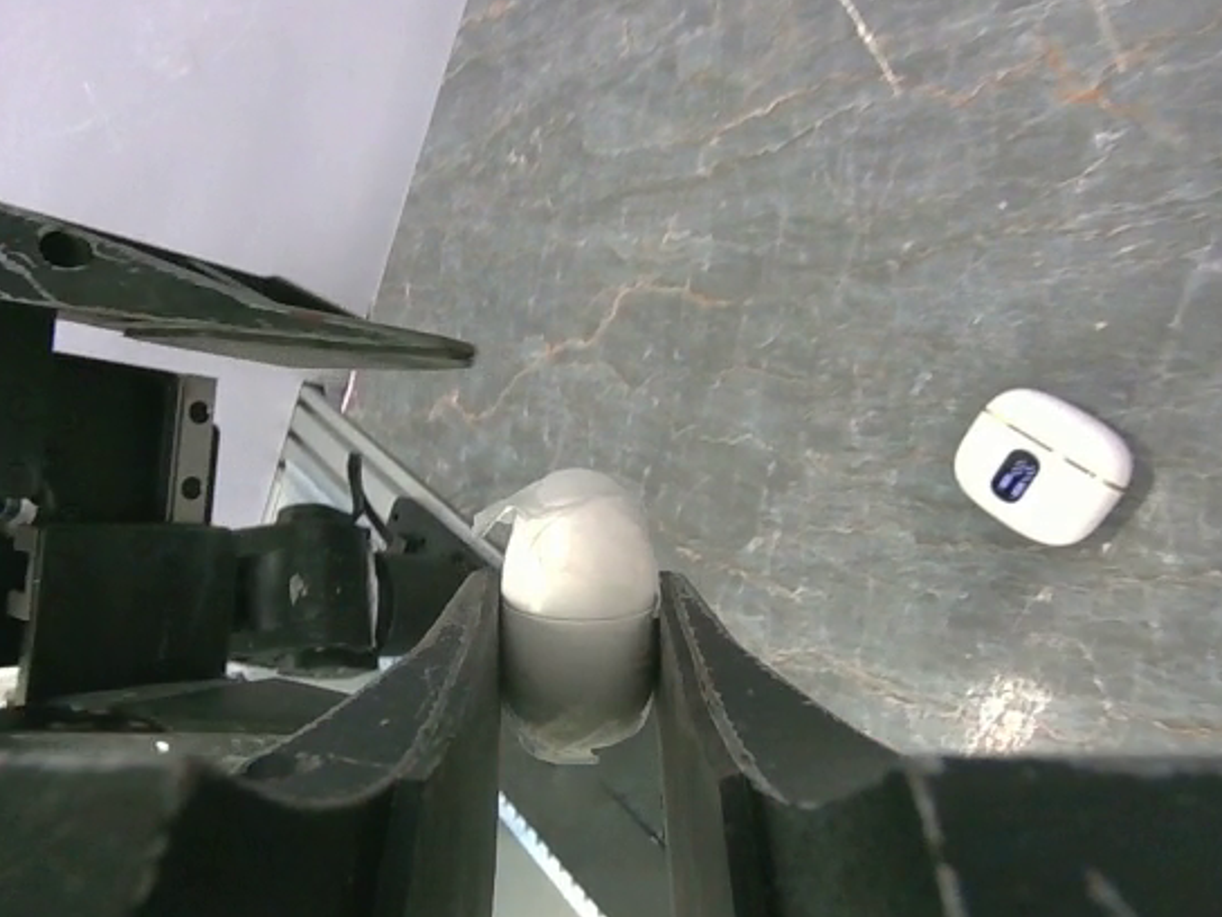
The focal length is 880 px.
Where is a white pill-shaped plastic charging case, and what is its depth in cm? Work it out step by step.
Pixel: (1041, 466)
Opposite edges: (976, 422), (1111, 512)
Size in pixels = sqrt((1111 - 976)^2 + (512 - 422)^2) = 162 px
Physical size ≈ 5.2 cm
Distance = focal length * physical size / size in pixels = 880 * 5.2 / 162 = 28.2 cm
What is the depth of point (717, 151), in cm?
44.8
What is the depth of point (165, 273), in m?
0.175
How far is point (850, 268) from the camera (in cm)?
38.2
